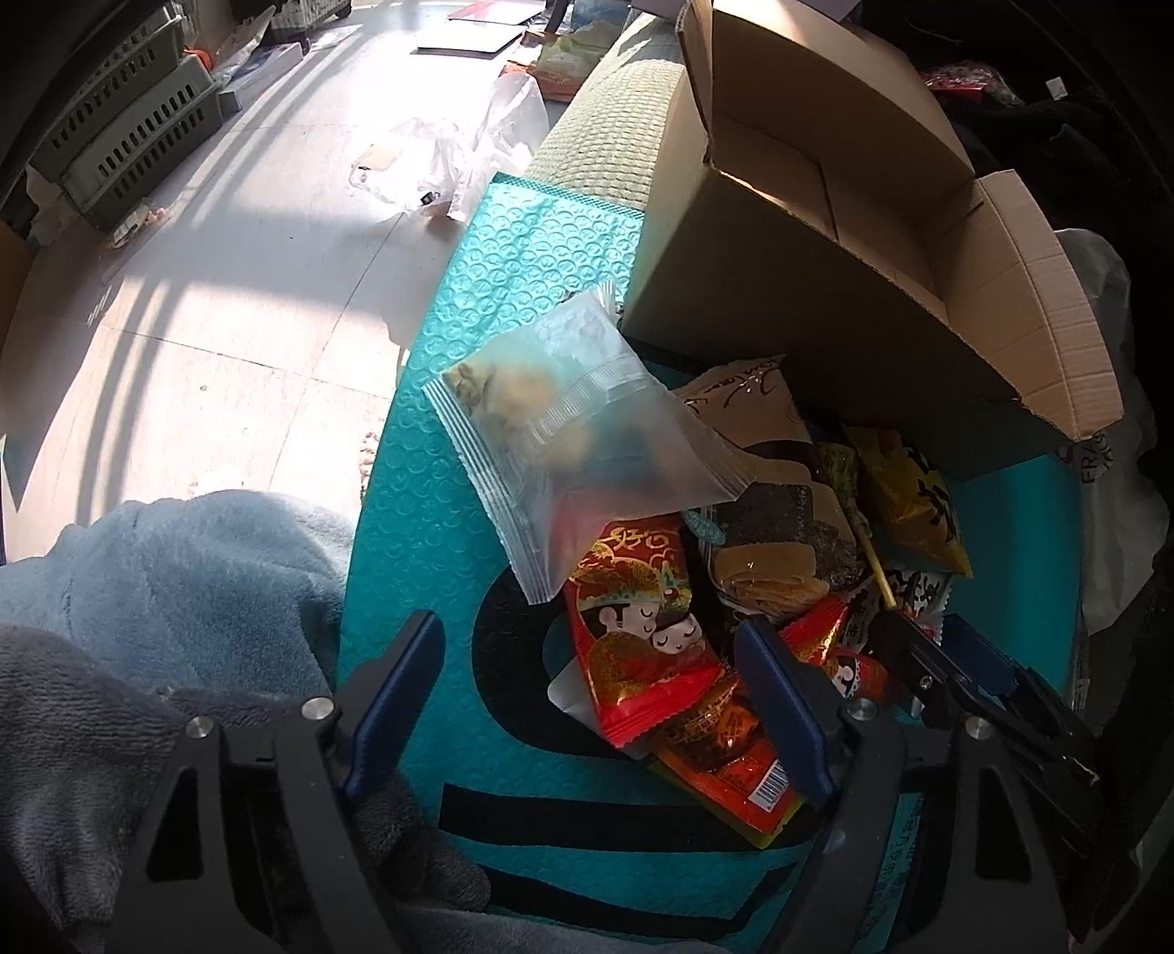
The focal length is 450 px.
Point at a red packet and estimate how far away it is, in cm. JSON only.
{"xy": [646, 657], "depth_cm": 13.1}
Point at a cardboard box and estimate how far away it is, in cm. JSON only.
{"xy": [939, 286], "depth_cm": 23.3}
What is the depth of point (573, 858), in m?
0.14
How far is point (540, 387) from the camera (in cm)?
13.2
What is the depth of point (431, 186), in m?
0.46
